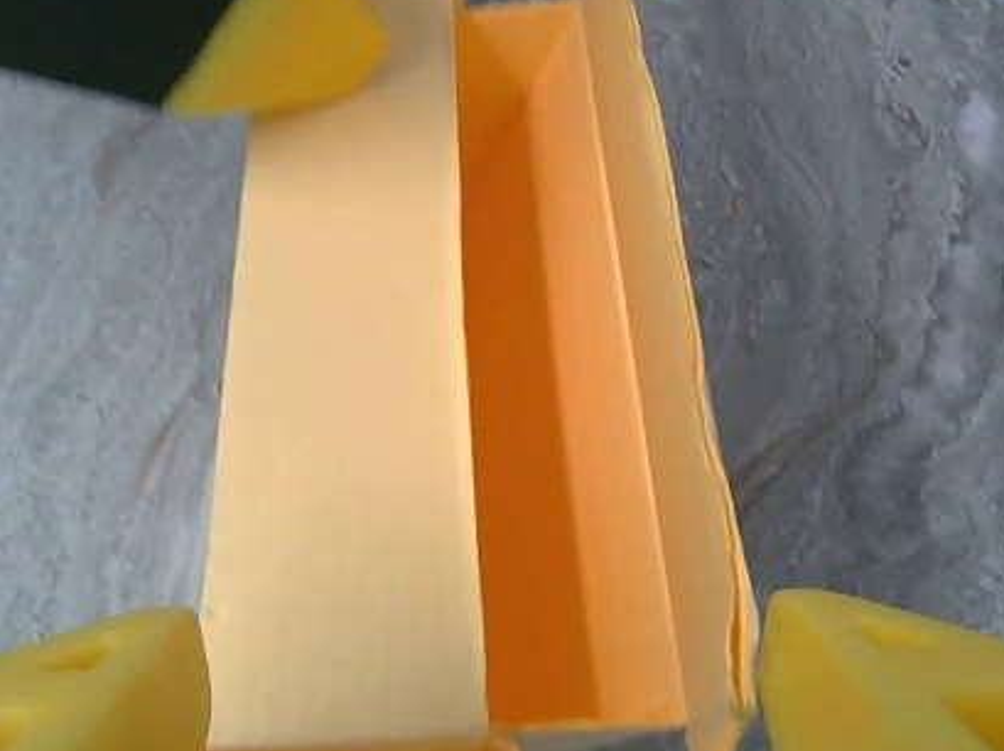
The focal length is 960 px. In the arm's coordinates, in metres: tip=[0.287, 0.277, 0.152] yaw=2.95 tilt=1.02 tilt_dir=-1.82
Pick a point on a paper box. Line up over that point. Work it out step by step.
Paper box: pixel (477, 575)
Spot straight below the gripper: (458, 703)
Error right in the picture: about 0.002 m
Error up in the picture: about 0.016 m
Picture right, in the arm's axes = (cos(yaw), sin(yaw)) = (cos(2.95), sin(2.95)) = (-0.982, 0.190)
Picture up, in the arm's axes = (-sin(yaw), cos(yaw)) = (-0.190, -0.982)
Move = error right * picture right + error up * picture up = 0.002 * (-0.982, 0.190) + 0.016 * (-0.190, -0.982) = (-0.005, -0.015) m
Goal = tip + move = (0.287, 0.277) + (-0.005, -0.015) = (0.282, 0.262) m
Distance to move = sqrt((-0.005)^2 + (-0.015)^2) = 0.016 m
Already lined up (within 0.02 m)? 0.016 < 0.02, so yes
